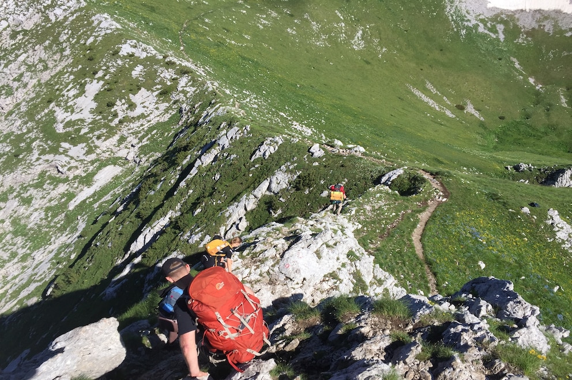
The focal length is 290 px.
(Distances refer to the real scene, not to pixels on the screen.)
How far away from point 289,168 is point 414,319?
22911mm

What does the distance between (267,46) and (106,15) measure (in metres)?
35.2

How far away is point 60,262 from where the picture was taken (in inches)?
1367

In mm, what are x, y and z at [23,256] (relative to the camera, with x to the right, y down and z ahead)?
(-33552, 8508, 36719)

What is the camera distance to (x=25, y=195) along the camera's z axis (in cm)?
4244

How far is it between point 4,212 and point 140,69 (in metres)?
30.3

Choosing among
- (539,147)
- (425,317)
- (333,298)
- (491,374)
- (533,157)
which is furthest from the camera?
(539,147)

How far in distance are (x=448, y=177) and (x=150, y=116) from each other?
44.5 metres

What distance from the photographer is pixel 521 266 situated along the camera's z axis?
22.5 metres

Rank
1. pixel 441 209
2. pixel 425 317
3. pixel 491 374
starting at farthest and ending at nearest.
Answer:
pixel 441 209, pixel 425 317, pixel 491 374

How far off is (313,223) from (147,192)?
2498 centimetres

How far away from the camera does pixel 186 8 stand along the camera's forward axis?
7569cm

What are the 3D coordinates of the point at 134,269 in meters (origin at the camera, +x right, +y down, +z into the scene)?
(-14.78, 7.71, 27.95)

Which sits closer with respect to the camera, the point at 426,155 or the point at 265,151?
the point at 265,151

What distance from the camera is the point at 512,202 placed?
28.5m

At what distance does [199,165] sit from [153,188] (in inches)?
286

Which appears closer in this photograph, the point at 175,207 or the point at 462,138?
the point at 175,207

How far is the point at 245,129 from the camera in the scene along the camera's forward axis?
3591 cm

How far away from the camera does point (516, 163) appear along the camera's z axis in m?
50.0

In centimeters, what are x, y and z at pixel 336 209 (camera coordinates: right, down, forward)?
(433, 166, 2469)

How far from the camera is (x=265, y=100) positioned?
49844 mm

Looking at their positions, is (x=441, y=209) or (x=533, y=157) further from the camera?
(x=533, y=157)

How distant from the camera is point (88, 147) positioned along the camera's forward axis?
45.0 metres
